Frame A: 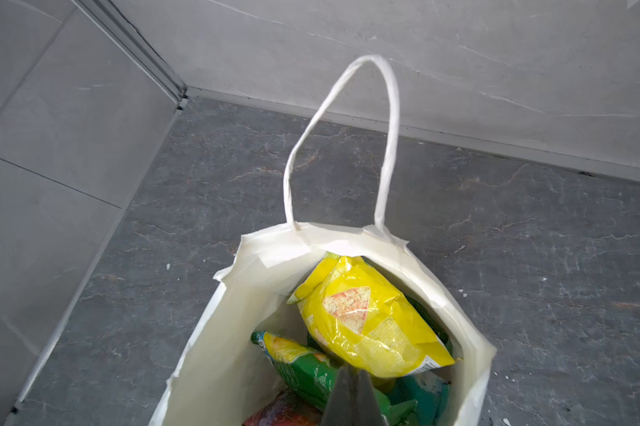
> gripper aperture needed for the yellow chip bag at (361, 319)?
The yellow chip bag at (361, 319): about 3.0 inches.
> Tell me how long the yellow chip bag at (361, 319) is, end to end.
It's 4.8 inches long.
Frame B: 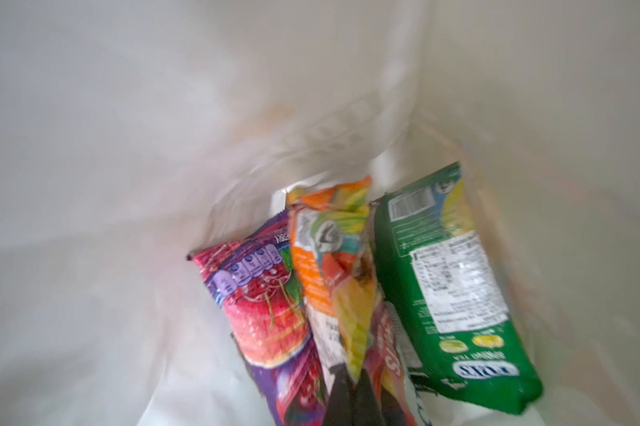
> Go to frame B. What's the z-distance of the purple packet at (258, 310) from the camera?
Approximately 5.6 inches.
